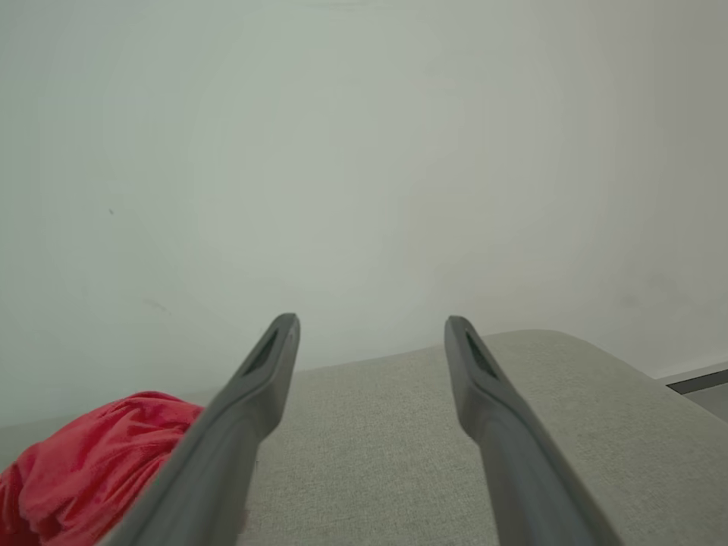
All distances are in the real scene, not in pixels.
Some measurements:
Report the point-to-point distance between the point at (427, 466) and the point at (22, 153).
70.1 cm
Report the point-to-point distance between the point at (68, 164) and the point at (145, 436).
51.3 cm
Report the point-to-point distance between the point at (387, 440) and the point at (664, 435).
22.7 cm
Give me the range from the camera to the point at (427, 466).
28.6 cm
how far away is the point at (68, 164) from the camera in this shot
56.1 cm
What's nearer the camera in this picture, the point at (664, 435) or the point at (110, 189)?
the point at (664, 435)
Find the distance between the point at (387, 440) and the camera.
32.0 cm
